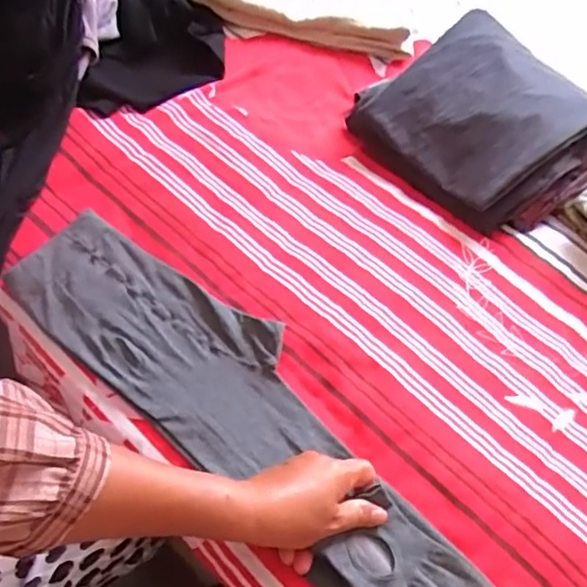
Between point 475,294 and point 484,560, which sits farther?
point 475,294

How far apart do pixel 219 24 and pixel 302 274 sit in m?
0.456

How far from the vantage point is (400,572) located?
0.461m

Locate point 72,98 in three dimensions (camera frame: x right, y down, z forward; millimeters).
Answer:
(-264, -227, 745)

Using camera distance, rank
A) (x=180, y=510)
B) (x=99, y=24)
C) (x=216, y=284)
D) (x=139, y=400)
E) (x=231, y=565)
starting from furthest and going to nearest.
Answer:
1. (x=99, y=24)
2. (x=216, y=284)
3. (x=139, y=400)
4. (x=231, y=565)
5. (x=180, y=510)

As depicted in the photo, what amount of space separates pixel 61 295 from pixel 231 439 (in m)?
0.222

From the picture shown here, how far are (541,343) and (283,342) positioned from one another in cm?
27.5

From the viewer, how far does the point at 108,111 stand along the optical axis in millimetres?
759

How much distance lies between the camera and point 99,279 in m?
0.600

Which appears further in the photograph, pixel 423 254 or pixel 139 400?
pixel 423 254

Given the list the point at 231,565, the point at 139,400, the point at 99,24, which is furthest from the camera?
the point at 99,24

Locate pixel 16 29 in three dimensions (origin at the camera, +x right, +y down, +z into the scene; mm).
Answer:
(-326, -304, 738)

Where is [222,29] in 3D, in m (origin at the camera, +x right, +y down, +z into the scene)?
(-0.103, -0.367, 0.906)

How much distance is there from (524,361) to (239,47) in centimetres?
58.8

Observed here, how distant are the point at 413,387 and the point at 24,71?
0.549 meters

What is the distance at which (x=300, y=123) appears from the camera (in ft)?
2.692

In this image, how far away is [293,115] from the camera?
2.714ft

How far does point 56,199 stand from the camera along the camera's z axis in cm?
66.4

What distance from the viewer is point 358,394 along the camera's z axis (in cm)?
56.4

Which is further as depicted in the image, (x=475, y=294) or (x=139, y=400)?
(x=475, y=294)

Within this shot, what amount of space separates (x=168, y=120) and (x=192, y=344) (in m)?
0.326

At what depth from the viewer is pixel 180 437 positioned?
0.522m

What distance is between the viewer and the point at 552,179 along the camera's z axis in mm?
759
